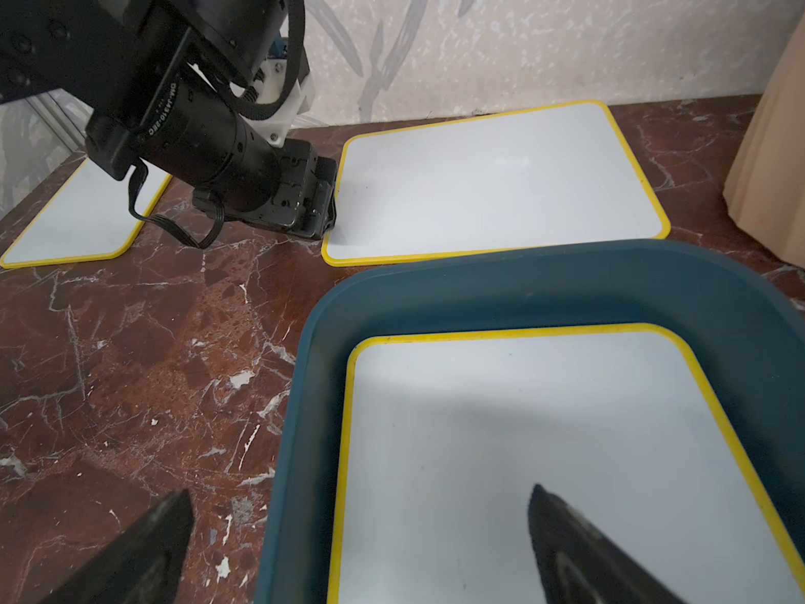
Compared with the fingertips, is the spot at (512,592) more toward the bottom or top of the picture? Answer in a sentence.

The spot at (512,592) is closer to the bottom edge than the fingertips.

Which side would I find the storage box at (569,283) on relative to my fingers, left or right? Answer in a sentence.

With the gripper as reference, the storage box at (569,283) sits to the right.

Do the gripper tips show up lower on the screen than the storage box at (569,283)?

Yes.

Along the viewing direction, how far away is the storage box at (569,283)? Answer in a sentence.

The distance from the camera to the storage box at (569,283) is 0.224 m.

